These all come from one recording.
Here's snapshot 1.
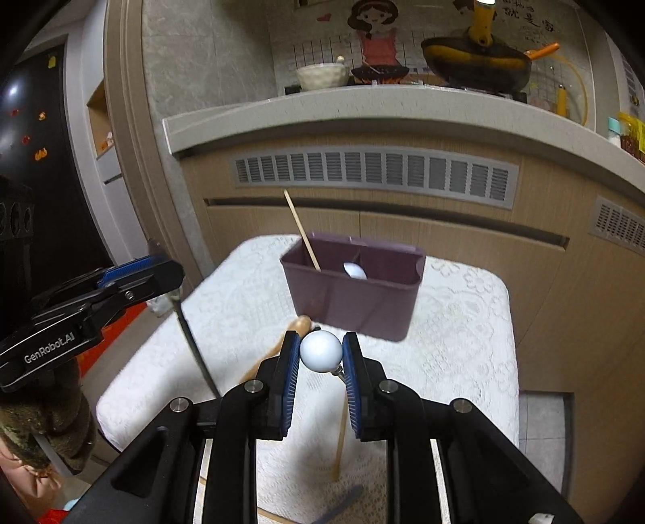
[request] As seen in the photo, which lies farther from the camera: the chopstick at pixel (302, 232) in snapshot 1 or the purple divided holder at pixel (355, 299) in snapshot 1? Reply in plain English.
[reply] That's the chopstick.
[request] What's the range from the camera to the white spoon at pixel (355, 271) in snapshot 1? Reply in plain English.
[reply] I'd estimate 30.2 centimeters.
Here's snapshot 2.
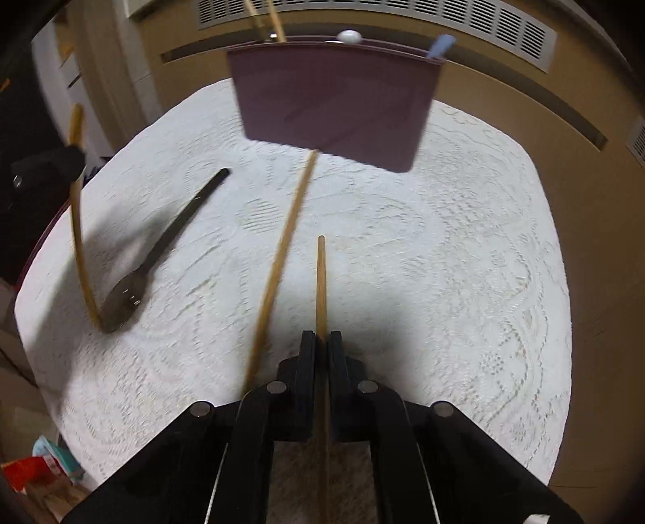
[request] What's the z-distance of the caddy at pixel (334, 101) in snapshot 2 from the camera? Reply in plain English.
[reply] Close to 15.9 centimeters.
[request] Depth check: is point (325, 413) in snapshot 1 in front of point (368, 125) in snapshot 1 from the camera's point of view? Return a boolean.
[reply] True
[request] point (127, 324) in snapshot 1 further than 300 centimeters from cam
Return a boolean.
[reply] False
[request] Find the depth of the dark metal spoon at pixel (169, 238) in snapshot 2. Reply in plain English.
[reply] Around 16.1 centimeters.
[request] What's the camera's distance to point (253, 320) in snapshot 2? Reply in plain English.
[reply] About 13.2 centimeters from the camera.
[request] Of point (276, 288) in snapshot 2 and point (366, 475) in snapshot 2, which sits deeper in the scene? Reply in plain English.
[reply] Probably point (276, 288) in snapshot 2.
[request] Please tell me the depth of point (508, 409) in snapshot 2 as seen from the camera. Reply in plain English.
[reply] Maybe 9.8 centimeters.
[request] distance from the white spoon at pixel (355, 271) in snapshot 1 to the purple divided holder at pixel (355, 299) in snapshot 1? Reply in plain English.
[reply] About 3.6 centimeters, straight-line.
